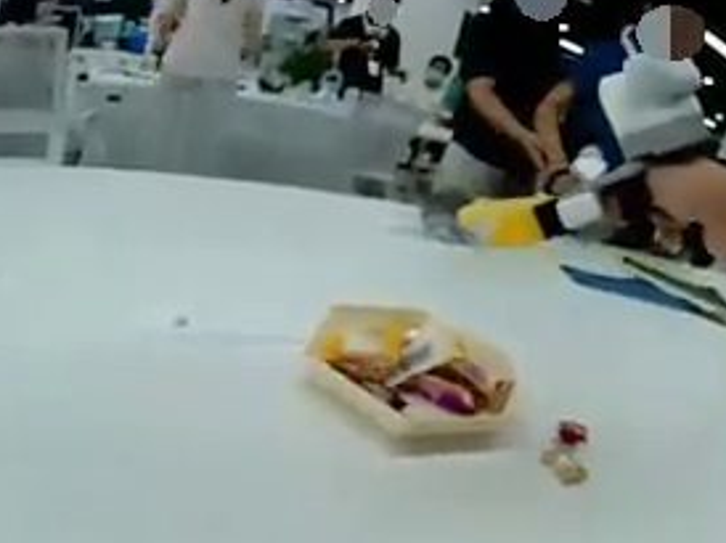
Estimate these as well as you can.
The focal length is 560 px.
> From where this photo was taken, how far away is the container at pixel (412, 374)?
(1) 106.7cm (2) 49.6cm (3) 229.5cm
2
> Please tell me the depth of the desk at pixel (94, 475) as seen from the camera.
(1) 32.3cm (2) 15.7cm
1
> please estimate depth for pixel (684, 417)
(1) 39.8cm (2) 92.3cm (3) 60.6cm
3
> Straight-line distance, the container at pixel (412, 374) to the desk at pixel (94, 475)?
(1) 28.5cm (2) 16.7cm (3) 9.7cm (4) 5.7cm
1
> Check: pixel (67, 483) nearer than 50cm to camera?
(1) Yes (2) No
1
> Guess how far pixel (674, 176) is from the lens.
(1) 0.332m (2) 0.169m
1
